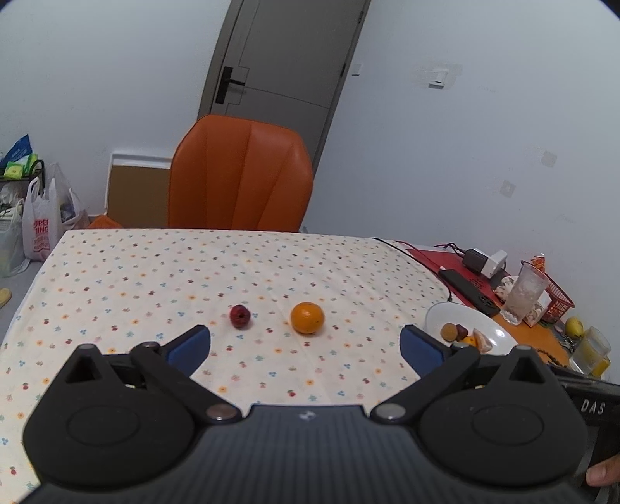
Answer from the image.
closest between the spot at (339,289) and the spot at (322,216) = spot at (339,289)
the spot at (356,308)/the spot at (102,171) farther from lens = spot at (102,171)
measured depth of the spot at (381,230) (metres) = 1.45
closest to lens, the spot at (313,210) or the spot at (98,130) = spot at (98,130)
